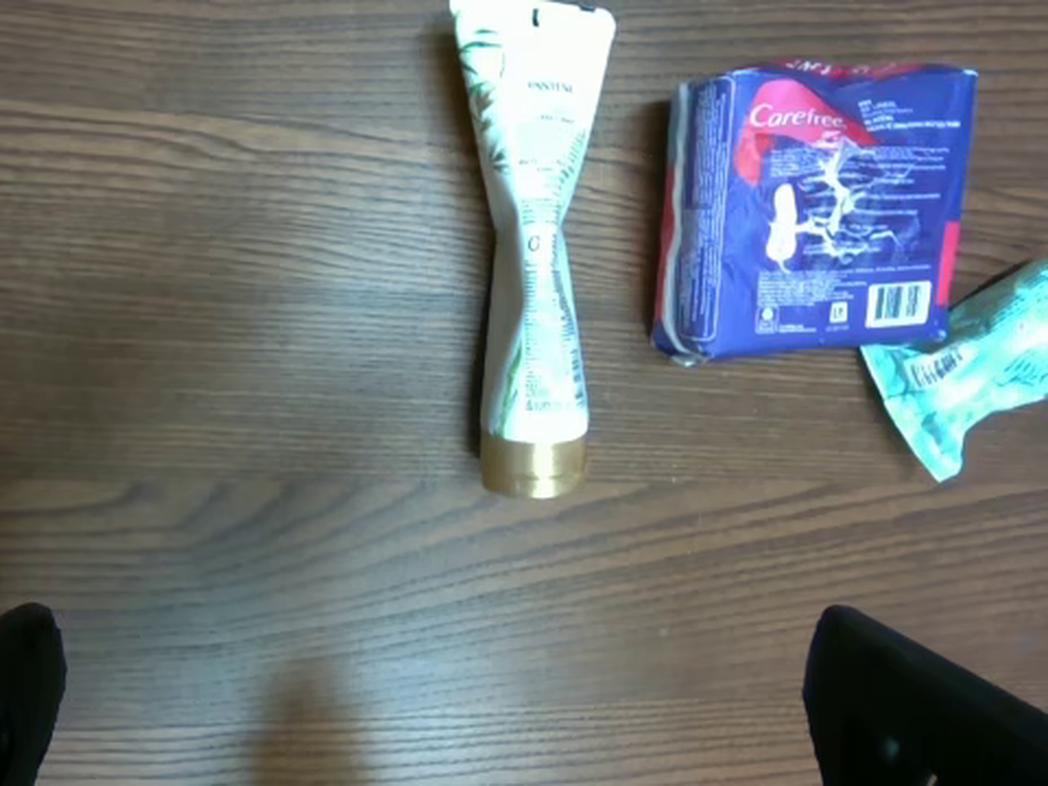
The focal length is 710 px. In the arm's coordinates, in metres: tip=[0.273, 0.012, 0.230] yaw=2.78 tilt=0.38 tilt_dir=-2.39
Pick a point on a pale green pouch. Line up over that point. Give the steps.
Pale green pouch: pixel (1014, 356)
Where the gripper would land: (327, 409)
Offset right in the image ≈ 0.346 m
Offset up in the image ≈ 0.028 m
Image right, in the arm's axes = (cos(yaw), sin(yaw)) = (cos(2.78), sin(2.78)) = (-0.935, 0.354)
Image up, in the arm's axes = (-sin(yaw), cos(yaw)) = (-0.354, -0.935)
Move = offset right × image right + offset up × image up = 0.346 × (-0.935, 0.354) + 0.028 × (-0.354, -0.935) = (-0.333, 0.096) m
Target = tip + move = (0.273, 0.012) + (-0.333, 0.096) = (-0.060, 0.108) m
Distance to move = √((-0.333)² + 0.096²) = 0.347 m
Lined up before moving (within 0.02 m)? 0.347 ≥ 0.02, so no
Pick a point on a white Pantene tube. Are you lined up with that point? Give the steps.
White Pantene tube: pixel (533, 44)
Where the gripper would land: (327, 409)
Offset right in the image ≈ 0.081 m
Offset up in the image ≈ 0.154 m
Image right, in the arm's axes = (cos(yaw), sin(yaw)) = (cos(2.78), sin(2.78)) = (-0.935, 0.354)
Image up, in the arm's axes = (-sin(yaw), cos(yaw)) = (-0.354, -0.935)
Move = offset right × image right + offset up × image up = 0.081 × (-0.935, 0.354) + 0.154 × (-0.354, -0.935) = (-0.130, -0.115) m
Target = tip + move = (0.273, 0.012) + (-0.130, -0.115) = (0.143, -0.103) m
Distance to move = √((-0.130)² + (-0.115)²) = 0.174 m
Lined up (within 0.02 m)? 0.174 ≥ 0.02, so no
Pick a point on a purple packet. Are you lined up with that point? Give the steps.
Purple packet: pixel (819, 149)
Where the gripper would land: (327, 409)
Offset right in the image ≈ 0.197 m
Offset up in the image ≈ 0.115 m
Image right, in the arm's axes = (cos(yaw), sin(yaw)) = (cos(2.78), sin(2.78)) = (-0.935, 0.354)
Image up, in the arm's axes = (-sin(yaw), cos(yaw)) = (-0.354, -0.935)
Move = offset right × image right + offset up × image up = 0.197 × (-0.935, 0.354) + 0.115 × (-0.354, -0.935) = (-0.225, -0.038) m
Target = tip + move = (0.273, 0.012) + (-0.225, -0.038) = (0.048, -0.026) m
Distance to move = √((-0.225)² + (-0.038)²) = 0.228 m
Lined up (within 0.02 m)? 0.228 ≥ 0.02, so no
